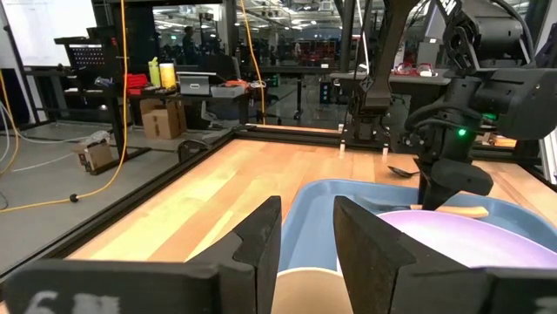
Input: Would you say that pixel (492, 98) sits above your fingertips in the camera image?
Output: yes
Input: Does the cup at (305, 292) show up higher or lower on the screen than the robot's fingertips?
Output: lower
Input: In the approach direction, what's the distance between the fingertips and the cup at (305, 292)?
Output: 5.4 cm
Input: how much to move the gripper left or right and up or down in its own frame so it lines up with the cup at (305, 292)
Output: right 0.6 cm, down 9.6 cm
